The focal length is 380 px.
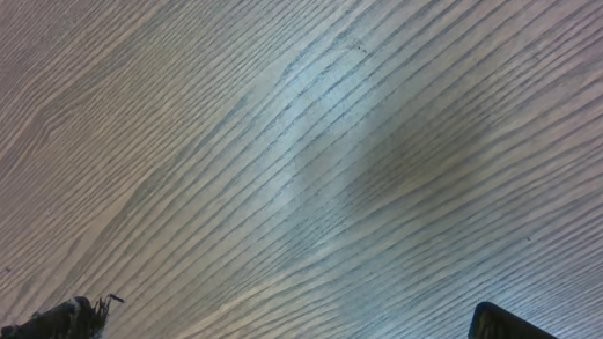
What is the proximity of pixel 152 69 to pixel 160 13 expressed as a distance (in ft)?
0.136

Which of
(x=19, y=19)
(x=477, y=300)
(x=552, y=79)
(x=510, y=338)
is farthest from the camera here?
(x=19, y=19)

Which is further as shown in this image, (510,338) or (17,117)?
(17,117)

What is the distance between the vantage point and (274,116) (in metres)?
0.273

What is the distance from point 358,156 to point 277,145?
0.059 metres

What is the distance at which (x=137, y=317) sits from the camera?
1.039 feet

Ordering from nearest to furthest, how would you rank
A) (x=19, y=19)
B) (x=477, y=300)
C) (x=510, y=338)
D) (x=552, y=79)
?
(x=510, y=338) → (x=552, y=79) → (x=477, y=300) → (x=19, y=19)

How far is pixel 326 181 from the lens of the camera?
0.894 ft

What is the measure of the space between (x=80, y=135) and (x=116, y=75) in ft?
0.198

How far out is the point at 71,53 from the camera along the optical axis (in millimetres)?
295

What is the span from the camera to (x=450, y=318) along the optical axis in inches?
10.64

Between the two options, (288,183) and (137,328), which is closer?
(288,183)

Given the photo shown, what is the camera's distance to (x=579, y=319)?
0.837 ft

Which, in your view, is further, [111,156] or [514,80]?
[111,156]

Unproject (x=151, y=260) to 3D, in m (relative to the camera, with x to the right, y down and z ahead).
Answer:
(-0.126, 0.076, 0.307)

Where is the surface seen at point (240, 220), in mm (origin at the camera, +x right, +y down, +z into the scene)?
(-48, 39, 288)

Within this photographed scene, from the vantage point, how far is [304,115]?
0.883 feet

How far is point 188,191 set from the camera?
29.3cm

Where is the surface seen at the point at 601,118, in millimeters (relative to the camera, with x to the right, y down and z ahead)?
(186, -31, 238)

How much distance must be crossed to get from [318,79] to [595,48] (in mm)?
169

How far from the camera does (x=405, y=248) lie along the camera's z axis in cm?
26.9

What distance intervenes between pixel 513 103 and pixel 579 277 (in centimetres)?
12.4

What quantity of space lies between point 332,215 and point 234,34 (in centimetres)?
14.9
